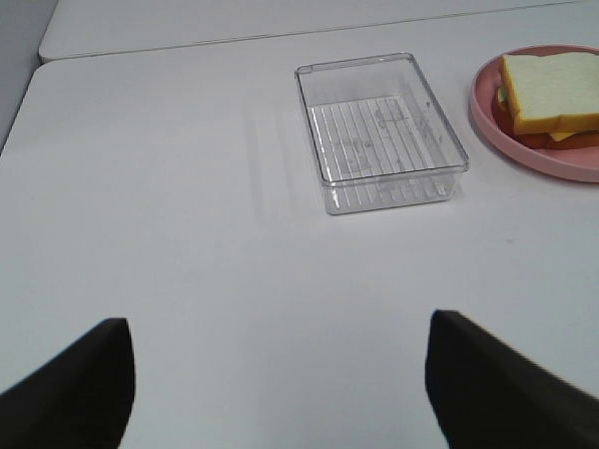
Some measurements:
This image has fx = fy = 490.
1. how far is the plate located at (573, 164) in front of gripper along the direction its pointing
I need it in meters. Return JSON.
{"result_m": 0.345}
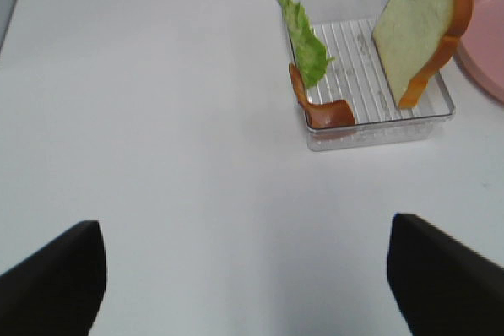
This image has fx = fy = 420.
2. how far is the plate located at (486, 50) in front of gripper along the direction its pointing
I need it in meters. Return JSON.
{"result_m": 0.356}
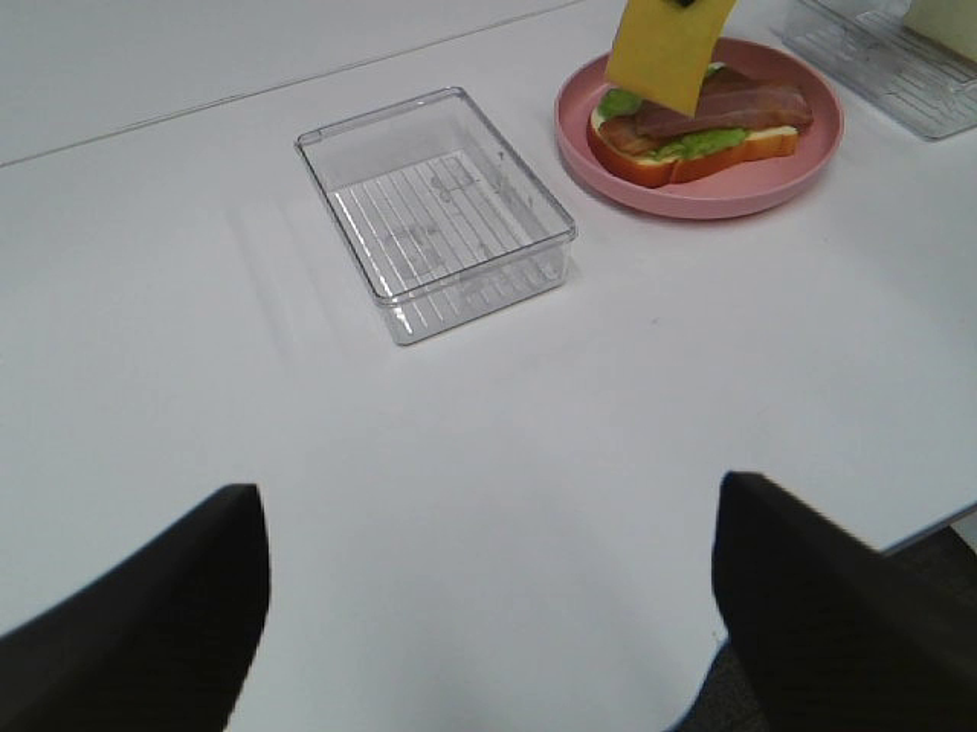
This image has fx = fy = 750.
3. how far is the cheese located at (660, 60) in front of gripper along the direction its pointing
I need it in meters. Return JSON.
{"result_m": 0.426}
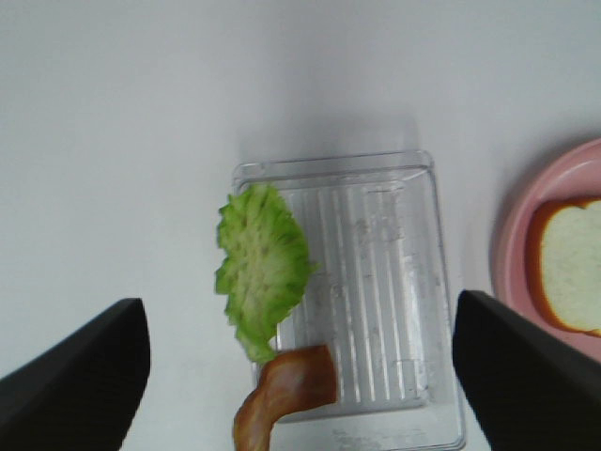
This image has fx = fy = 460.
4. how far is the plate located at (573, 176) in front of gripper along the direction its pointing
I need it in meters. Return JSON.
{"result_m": 0.230}
